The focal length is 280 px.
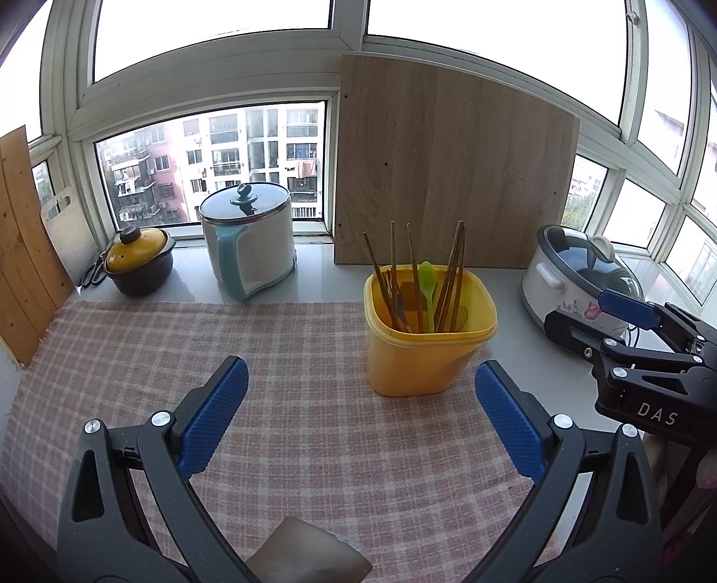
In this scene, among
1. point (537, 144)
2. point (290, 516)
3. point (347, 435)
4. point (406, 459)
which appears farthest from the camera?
point (537, 144)

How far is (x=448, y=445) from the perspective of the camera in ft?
0.969

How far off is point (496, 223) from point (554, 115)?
30.1 cm

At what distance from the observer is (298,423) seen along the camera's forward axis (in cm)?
31.3

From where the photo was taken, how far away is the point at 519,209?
52.5 cm

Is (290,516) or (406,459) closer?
(290,516)

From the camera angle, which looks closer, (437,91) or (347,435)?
(347,435)

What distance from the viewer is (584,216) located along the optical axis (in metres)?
0.712

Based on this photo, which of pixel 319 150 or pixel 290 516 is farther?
pixel 319 150

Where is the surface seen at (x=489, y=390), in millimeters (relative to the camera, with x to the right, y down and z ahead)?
(52, 40, 98)

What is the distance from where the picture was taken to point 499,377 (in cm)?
9.4

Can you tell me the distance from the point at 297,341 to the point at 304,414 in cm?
12.0

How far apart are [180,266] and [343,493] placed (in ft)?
1.768

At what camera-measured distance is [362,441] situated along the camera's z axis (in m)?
0.301

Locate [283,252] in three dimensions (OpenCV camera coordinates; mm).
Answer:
(-133, -68, 480)

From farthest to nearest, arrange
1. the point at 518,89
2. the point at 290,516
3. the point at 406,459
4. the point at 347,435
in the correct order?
the point at 518,89
the point at 347,435
the point at 406,459
the point at 290,516

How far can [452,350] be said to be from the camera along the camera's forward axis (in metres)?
0.267

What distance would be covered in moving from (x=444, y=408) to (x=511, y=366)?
146 mm

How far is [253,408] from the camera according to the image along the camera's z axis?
0.319 m

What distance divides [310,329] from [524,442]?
38.3 centimetres

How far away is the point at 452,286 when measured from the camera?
13.24 inches

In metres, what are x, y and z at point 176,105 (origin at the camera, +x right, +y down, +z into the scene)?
(-0.365, -0.366, 0.376)

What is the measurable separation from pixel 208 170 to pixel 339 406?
1.863 ft
